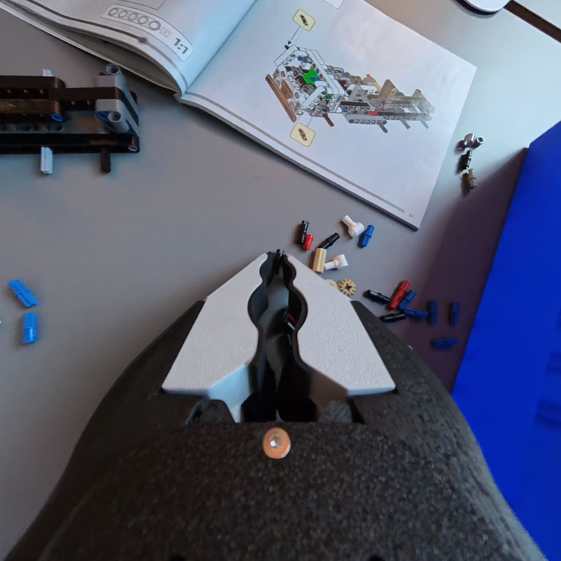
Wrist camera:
Question: What is the distance between the blue bin at (x=516, y=273) and the surface at (x=212, y=221), measured point to point? Round it.
Answer: Estimated: 0.20 m.

Question: What's the distance to the surface at (x=469, y=418) from the camera position? Round it.
Answer: Looks like 0.13 m.

Question: From this vantage point, how far off is the surface at (x=480, y=339)? Round it.
Answer: Its depth is about 0.15 m.

Question: The surface at (x=145, y=418) or the blue bin at (x=516, y=273), which one's closer?
Answer: Going with the surface at (x=145, y=418).

Question: How much distance separates the camera from the surface at (x=243, y=140)? Round it.
Answer: Approximately 0.17 m.

